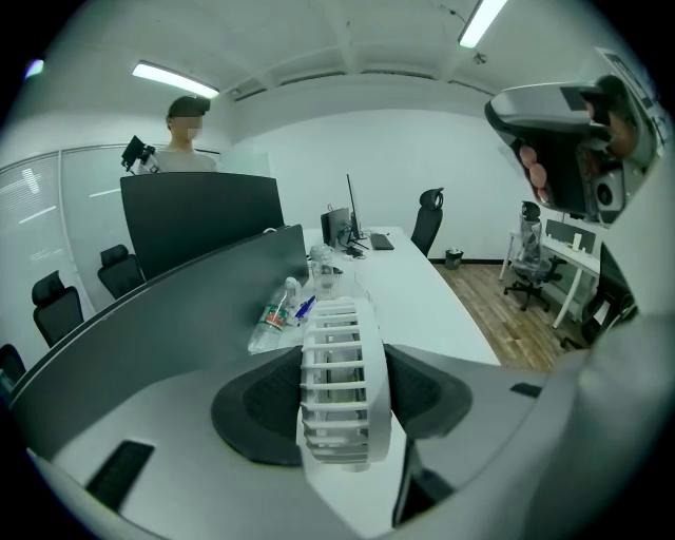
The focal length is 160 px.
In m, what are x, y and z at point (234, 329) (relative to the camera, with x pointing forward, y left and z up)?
(0.286, 0.220, -0.130)

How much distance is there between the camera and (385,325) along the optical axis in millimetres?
409

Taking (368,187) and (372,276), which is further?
(368,187)

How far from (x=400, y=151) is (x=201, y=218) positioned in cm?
257.4

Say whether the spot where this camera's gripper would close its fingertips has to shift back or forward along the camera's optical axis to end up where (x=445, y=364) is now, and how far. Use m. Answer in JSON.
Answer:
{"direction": "back", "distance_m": 0.055}

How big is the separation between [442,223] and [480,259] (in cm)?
100.3

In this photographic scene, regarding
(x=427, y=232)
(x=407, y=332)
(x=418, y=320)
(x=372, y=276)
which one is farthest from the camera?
(x=427, y=232)

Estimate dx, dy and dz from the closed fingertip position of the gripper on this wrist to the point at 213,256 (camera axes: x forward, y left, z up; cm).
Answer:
(13.3, 23.6, 7.3)

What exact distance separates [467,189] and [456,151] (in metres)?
0.61

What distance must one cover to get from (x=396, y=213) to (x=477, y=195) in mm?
1380

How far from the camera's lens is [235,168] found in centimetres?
214.5

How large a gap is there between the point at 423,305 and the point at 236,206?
688 mm

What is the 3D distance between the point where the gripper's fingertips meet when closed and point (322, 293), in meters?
0.42

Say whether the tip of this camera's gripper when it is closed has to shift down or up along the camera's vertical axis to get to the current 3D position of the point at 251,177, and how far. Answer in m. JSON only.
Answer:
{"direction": "up", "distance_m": 0.388}

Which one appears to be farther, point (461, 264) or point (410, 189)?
point (461, 264)

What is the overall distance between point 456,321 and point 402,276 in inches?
11.88

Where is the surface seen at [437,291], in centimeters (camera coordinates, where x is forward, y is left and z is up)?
(52.5, -35.3, -8.7)

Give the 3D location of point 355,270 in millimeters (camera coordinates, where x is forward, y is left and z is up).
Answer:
(748, -75, -13)

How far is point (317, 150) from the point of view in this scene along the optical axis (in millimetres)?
2140

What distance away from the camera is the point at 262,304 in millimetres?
377

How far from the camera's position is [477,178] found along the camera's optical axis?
1.82 metres

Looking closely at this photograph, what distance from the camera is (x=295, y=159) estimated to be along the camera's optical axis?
2246 millimetres

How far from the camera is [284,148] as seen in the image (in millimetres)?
2197

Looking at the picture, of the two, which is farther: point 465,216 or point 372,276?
point 465,216

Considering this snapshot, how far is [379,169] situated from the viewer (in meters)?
2.11

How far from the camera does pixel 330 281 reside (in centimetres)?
55.2

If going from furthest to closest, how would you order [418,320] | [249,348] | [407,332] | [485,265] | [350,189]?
[485,265], [350,189], [418,320], [407,332], [249,348]
